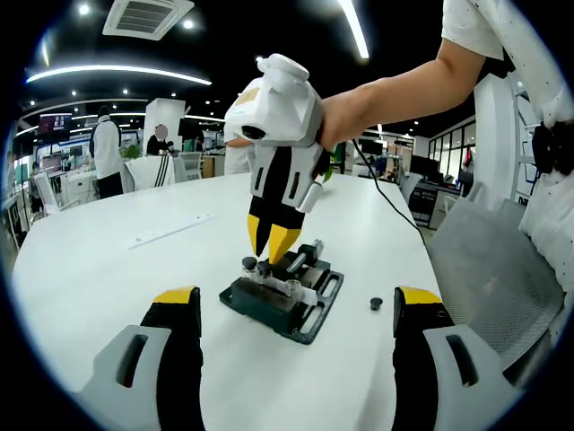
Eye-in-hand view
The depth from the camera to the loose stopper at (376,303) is nine inches.
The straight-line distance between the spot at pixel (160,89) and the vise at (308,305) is two hundred five inches.
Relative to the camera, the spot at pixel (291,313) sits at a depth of seven inches.
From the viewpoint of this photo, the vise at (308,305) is nine inches away.
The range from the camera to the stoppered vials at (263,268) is nine inches.
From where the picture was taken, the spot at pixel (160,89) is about one hundred eighteen inches away.
